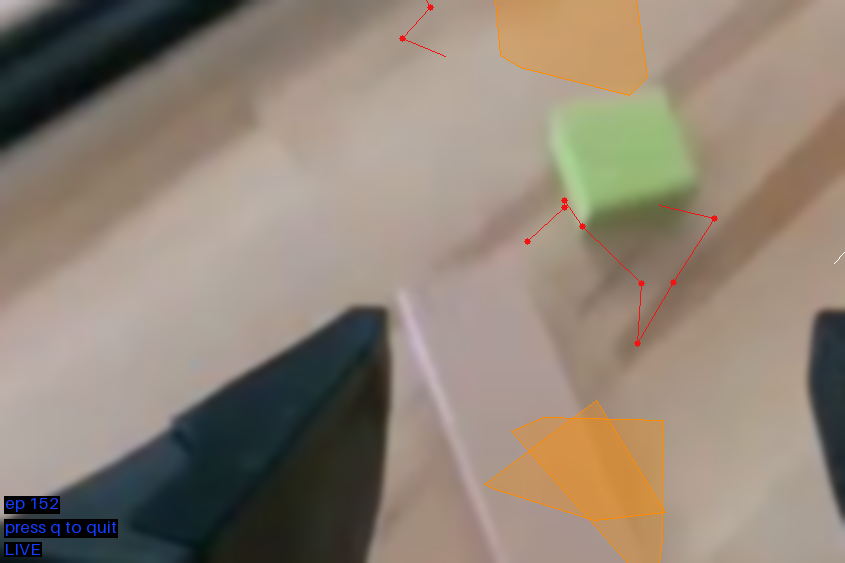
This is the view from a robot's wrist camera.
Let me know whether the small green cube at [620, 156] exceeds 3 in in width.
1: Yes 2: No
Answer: 2: No
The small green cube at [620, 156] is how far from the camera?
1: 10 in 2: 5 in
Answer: 1: 10 in
